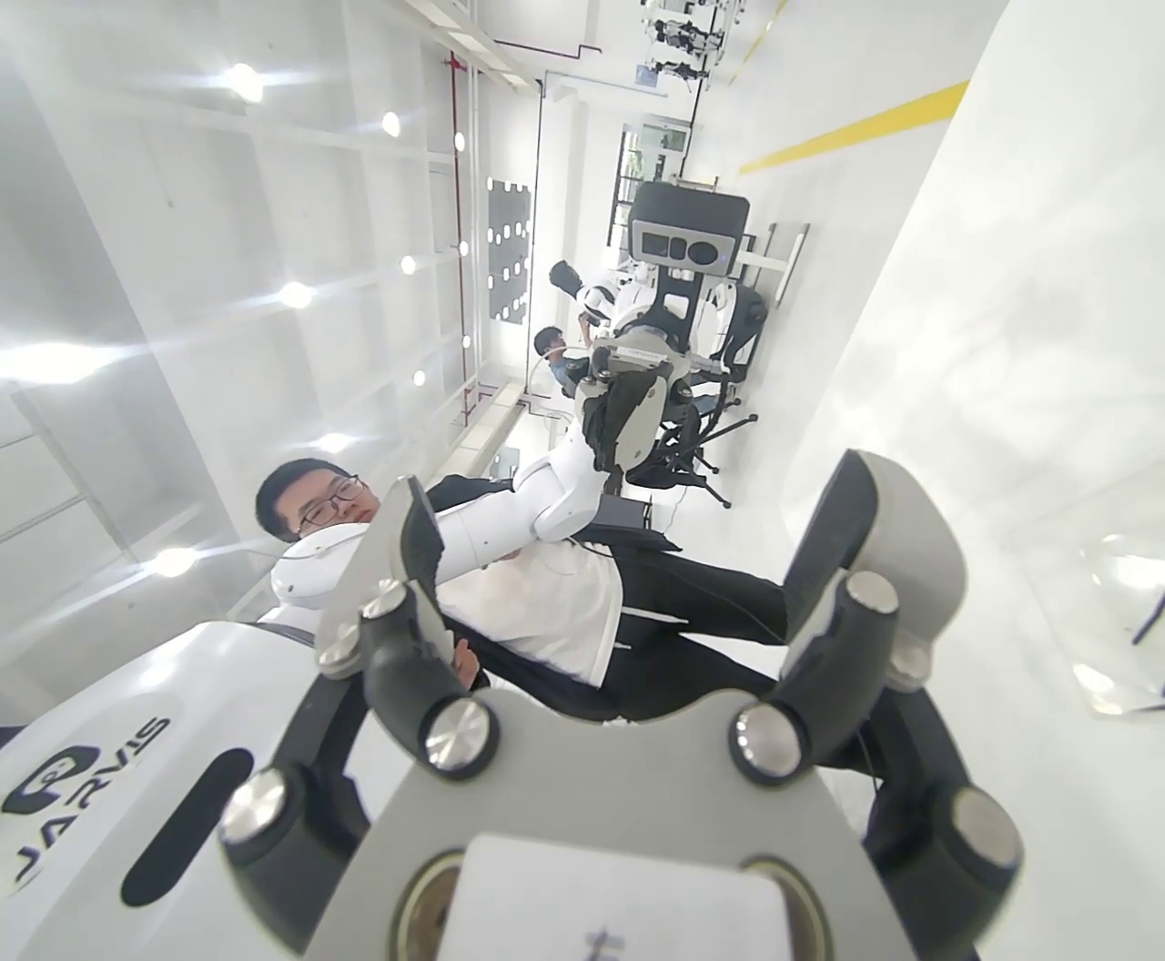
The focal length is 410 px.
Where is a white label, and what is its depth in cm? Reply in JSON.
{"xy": [528, 899], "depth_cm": 4.7}
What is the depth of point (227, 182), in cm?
364.1
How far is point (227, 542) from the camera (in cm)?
386.8
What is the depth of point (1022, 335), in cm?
28.5
